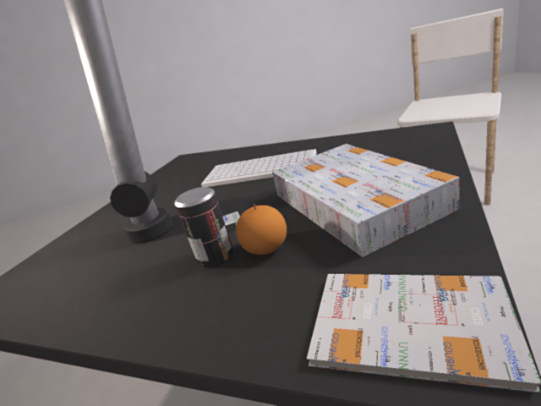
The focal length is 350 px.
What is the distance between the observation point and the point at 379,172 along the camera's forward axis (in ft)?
2.051

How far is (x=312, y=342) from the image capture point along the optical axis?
38.6 centimetres

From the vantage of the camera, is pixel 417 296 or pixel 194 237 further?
pixel 194 237

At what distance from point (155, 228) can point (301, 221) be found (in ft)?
0.994

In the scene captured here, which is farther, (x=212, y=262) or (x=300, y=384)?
(x=212, y=262)

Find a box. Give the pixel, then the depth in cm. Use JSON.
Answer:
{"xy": [367, 195], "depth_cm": 55.9}

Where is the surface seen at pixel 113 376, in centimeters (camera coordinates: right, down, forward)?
(-58.7, 65.0, 130.9)

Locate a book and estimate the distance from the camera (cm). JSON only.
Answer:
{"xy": [423, 330], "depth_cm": 36.7}

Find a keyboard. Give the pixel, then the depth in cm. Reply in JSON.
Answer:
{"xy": [253, 168], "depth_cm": 93.3}

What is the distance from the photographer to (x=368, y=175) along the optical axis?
0.626 meters

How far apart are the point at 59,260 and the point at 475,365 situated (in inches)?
30.20

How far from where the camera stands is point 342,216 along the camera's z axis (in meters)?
0.526

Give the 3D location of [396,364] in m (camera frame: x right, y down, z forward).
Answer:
(0.122, 0.156, 0.340)

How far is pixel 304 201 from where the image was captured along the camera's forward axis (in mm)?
646

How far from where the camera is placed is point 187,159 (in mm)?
1236

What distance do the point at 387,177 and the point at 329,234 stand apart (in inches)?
5.58

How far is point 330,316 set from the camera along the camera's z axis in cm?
41.3

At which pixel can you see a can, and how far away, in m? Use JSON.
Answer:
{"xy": [204, 226], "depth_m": 0.551}

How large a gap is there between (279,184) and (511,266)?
1126mm

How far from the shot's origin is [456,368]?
322 mm

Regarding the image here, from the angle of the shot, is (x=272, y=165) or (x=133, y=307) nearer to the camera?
(x=133, y=307)
